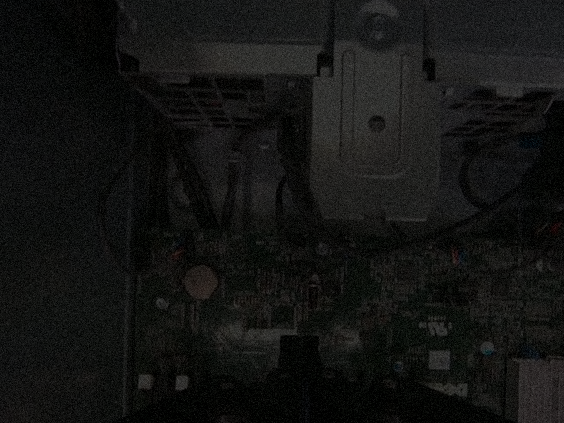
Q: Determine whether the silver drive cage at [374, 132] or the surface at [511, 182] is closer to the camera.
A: The closer one is the silver drive cage at [374, 132].
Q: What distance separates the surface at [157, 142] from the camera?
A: Its depth is about 221 millimeters.
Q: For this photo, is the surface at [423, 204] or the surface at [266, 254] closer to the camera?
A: the surface at [423, 204]
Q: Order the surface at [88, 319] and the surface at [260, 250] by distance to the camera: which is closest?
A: The surface at [88, 319] is closer.
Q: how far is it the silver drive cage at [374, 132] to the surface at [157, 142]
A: Around 146 millimeters, point to point.
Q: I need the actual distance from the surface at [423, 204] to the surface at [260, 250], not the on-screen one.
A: I'd say 106 millimeters.
